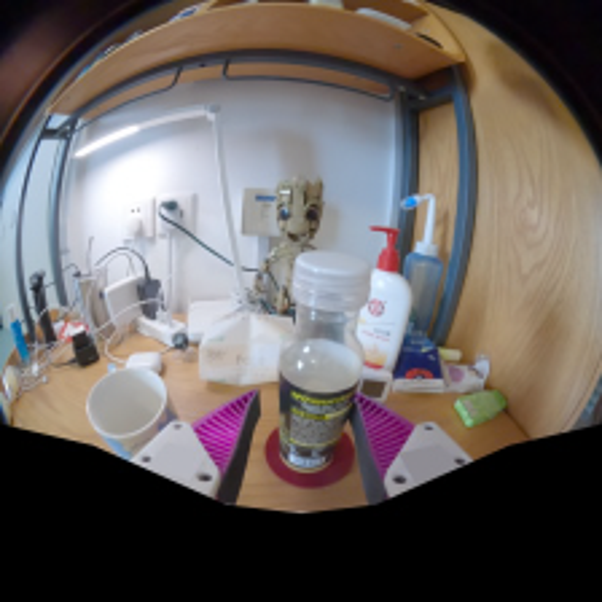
<question>How far is point column 192, row 256 to the bottle @ column 321, row 377? In millimeters, please. A rough figure will do. Write numbers in words.</question>
<answer>four hundred nineteen millimetres</answer>
<question>Farther one, point column 189, row 278 or the bottle @ column 321, row 377?</question>
<answer>point column 189, row 278</answer>
<question>I'd like the distance from the camera to point column 106, row 275. In millimeters, please. A rough figure will do. Write numbers in words.</question>
<answer>three hundred twenty millimetres</answer>
<question>What's the camera depth reading for point column 192, row 256? In millimeters, please. A rough figure will do. Write numbers in words.</question>
<answer>four hundred thirty-three millimetres</answer>
<question>How far does the camera sit from point column 294, row 165? In millimeters, please. A rough figure will do. Write numbers in words.</question>
<answer>four hundred eight millimetres</answer>
<question>How far does the camera sit from point column 240, row 186? In millimeters, please. A rough figure will do. Write numbers in words.</question>
<answer>four hundred three millimetres</answer>
<question>What's the depth to point column 272, row 146? In millimeters, please. A rough figure will do. Write numbers in words.</question>
<answer>three hundred eighty-five millimetres</answer>
<question>Now find how far point column 240, row 186 is from point column 245, row 157. In millimeters, please. A rough figure will do. Write numbers in words.</question>
<answer>sixty-two millimetres</answer>
